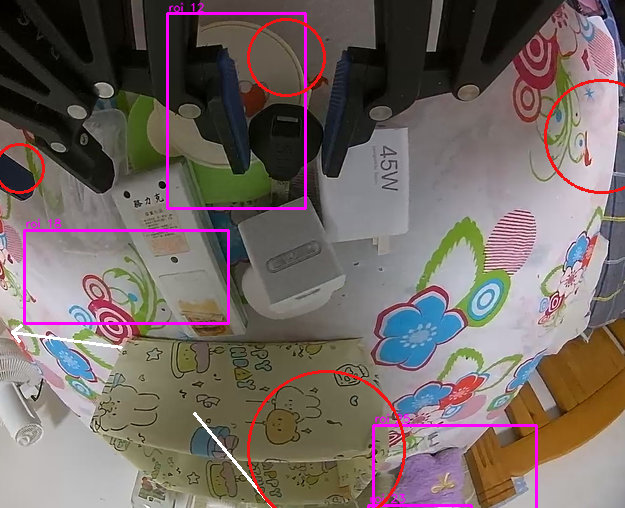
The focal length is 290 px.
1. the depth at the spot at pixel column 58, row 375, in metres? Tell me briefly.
0.258 m.
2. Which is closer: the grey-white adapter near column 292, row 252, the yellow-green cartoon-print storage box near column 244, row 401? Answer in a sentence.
The grey-white adapter is nearer the lens.
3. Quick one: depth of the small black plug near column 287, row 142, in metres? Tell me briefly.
Looks like 0.110 m.
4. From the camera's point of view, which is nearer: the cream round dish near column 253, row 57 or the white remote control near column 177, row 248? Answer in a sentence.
The cream round dish is closest.
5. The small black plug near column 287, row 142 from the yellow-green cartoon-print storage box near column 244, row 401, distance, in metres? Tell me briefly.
Around 0.150 m.
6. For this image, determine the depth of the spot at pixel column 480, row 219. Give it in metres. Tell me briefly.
0.178 m or so.
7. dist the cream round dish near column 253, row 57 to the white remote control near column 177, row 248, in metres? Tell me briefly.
Straight line: 0.105 m.
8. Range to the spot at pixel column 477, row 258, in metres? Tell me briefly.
Around 0.194 m.
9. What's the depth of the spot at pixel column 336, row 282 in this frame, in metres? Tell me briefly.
Looks like 0.136 m.
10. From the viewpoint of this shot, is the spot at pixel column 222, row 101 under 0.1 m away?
Yes
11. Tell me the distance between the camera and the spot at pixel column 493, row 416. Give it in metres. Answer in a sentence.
Its depth is about 0.355 m.
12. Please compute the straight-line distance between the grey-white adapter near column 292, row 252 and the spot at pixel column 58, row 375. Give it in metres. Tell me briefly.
~0.390 m
